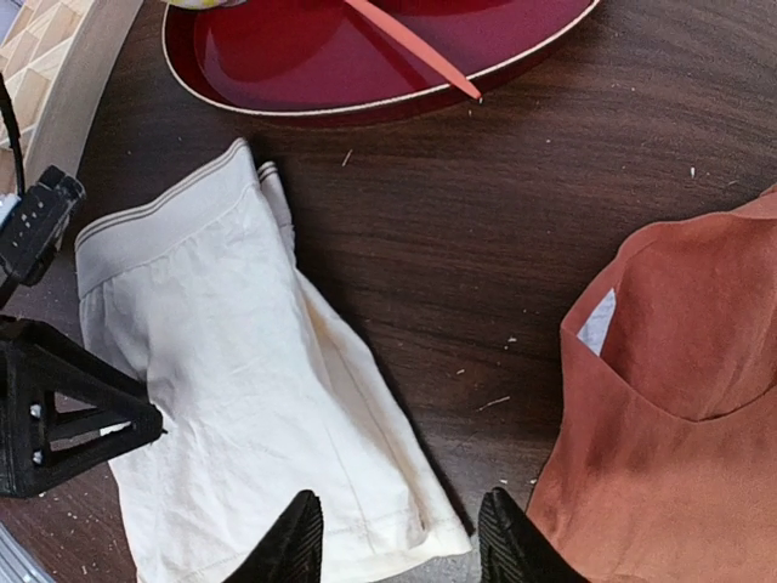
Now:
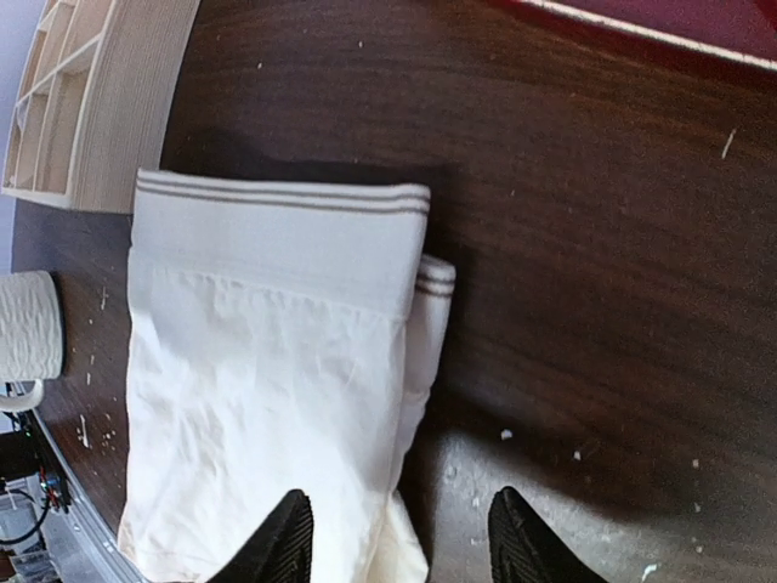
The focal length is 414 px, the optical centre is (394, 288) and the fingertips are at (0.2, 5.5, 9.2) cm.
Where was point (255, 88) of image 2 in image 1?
[127, 167]
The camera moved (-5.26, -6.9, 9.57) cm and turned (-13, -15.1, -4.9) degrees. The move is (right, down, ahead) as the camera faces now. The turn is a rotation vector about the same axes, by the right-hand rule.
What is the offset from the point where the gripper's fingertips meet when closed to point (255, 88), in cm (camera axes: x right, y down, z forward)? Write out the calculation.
Same point in image 1: (127, 167)
Lens distortion: too large to triangulate
Estimated depth ≈ 15.1 cm
Right of the camera ≈ -5.8 cm
Down from the camera ≈ -8.3 cm
Offset = (right, down, depth) − fingertips = (-5.8, -8.3, 15.1) − (0.2, 5.5, 9.2) = (-6.0, -13.8, 5.9) cm
Would the fingertips close on that exact spot? no
